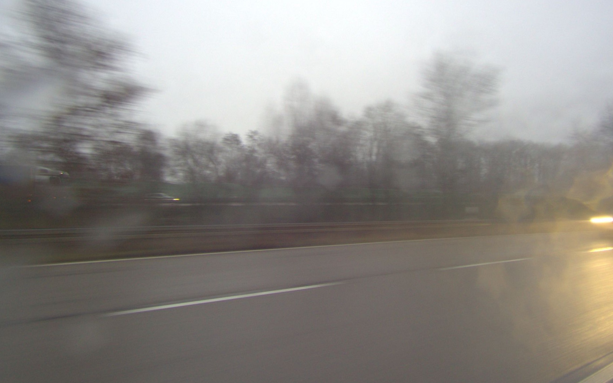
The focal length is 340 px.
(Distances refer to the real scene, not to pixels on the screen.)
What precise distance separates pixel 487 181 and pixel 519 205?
54.5ft

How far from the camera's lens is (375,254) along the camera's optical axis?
879 cm

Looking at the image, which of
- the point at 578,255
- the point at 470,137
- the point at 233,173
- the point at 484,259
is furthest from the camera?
the point at 233,173

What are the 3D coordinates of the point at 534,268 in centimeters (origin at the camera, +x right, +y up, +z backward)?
(483, -158, -731)

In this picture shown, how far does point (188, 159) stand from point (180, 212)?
613cm

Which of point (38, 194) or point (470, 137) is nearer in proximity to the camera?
point (38, 194)

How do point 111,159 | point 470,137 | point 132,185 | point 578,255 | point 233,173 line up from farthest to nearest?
point 233,173, point 470,137, point 132,185, point 111,159, point 578,255

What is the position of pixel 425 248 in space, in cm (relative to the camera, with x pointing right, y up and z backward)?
(347, -158, -1003)

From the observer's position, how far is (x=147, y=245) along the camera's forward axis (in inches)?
359

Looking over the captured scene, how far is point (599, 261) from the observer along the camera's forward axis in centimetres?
851

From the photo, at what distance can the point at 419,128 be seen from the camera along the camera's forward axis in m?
21.0

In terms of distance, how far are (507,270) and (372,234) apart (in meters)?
5.93

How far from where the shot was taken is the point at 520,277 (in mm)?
6596

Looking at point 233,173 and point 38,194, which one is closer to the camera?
point 38,194

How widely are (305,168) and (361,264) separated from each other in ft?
67.7

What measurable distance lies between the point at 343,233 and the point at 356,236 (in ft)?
3.36

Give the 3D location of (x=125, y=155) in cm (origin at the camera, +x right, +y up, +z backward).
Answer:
(-696, 132, -1312)

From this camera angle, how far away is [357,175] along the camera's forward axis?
30.8m

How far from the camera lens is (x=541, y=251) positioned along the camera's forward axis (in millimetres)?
9710

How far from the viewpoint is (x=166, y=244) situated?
30.7ft

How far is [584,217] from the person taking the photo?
20.5m

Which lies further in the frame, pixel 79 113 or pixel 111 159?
pixel 79 113

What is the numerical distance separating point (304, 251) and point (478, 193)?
11191mm
